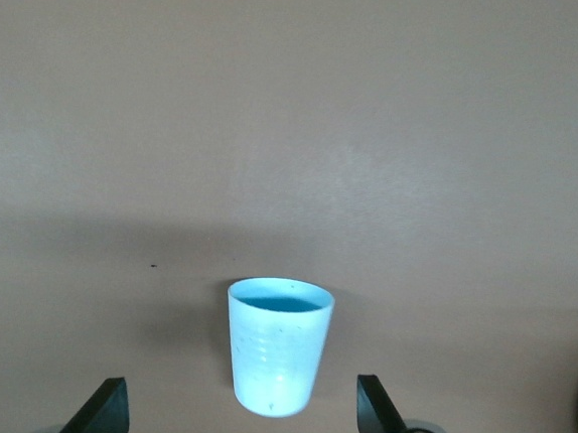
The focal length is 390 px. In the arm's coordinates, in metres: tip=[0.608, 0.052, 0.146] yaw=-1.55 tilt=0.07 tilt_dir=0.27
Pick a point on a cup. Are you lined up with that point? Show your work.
Cup: pixel (280, 316)
Going straight down, the gripper lands at: (252, 331)
Error right in the picture ≈ 0.017 m
Error up in the picture ≈ 0.011 m
Picture right, in the arm's axes = (cos(yaw), sin(yaw)) = (cos(-1.55), sin(-1.55)) = (0.021, -1.000)
Picture up, in the arm's axes = (-sin(yaw), cos(yaw)) = (1.000, 0.021)
Move = error right × picture right + error up × picture up = 0.017 × (0.021, -1.000) + 0.011 × (1.000, 0.021) = (0.011, -0.017) m
New position = tip + move = (0.608, 0.052) + (0.011, -0.017) = (0.619, 0.035) m
Length of the move = √(0.011² + (-0.017)²) = 0.02025 m
Lined up (within 0.02 m)? 0.02025 ≥ 0.02, so no
